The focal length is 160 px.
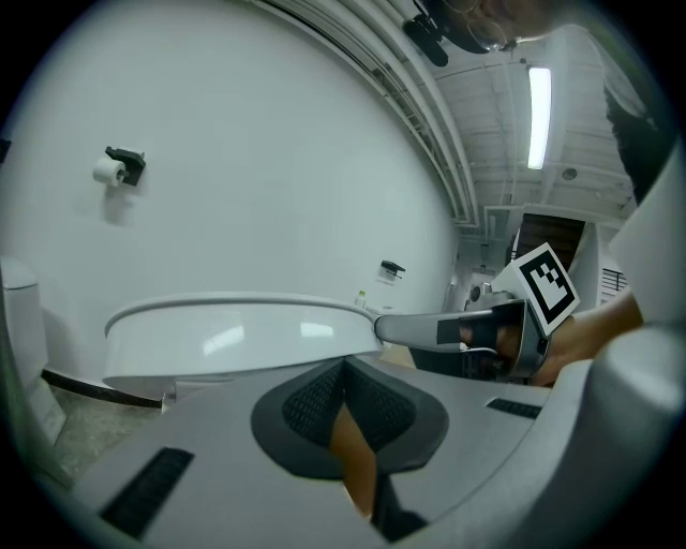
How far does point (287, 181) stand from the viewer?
0.727 m

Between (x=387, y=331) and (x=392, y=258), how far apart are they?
139.5 centimetres

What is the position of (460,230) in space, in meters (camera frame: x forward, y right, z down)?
(3.192, 2.785, -1.052)

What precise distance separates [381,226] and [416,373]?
4.268 ft

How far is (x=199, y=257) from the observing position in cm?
54.0

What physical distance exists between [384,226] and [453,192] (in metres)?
1.858

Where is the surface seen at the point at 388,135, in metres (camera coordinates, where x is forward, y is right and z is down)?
(1.163, 0.436, -1.259)

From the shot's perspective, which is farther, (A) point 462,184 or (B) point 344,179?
(A) point 462,184

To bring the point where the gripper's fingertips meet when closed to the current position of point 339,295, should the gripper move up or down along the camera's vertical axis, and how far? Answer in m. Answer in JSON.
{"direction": "down", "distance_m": 0.082}

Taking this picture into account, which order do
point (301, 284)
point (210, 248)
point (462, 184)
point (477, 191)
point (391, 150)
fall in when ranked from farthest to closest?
point (477, 191), point (462, 184), point (391, 150), point (301, 284), point (210, 248)

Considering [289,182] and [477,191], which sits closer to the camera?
[289,182]

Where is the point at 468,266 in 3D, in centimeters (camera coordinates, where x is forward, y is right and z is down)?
(348.7, 326.6, -22.4)

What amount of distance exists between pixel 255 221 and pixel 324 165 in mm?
519

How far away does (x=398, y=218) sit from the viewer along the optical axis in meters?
1.413

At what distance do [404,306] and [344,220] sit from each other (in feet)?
4.202

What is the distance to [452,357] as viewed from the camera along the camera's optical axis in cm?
13.3

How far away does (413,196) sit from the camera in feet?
5.104

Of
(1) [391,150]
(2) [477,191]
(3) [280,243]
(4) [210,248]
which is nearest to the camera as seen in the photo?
(4) [210,248]

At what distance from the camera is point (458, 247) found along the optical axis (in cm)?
326.1

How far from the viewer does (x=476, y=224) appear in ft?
8.214

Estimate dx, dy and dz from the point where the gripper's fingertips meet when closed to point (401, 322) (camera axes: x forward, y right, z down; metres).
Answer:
(0.029, 0.047, -0.011)

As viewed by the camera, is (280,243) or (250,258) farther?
(280,243)

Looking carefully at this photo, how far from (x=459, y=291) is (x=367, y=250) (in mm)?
3876

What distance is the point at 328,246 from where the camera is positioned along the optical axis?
3.148 ft

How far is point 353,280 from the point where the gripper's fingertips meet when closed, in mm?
1042

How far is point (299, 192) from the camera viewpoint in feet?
2.558

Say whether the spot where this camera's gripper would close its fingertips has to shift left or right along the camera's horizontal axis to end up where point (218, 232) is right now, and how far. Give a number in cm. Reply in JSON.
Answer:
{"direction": "left", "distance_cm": 51.6}
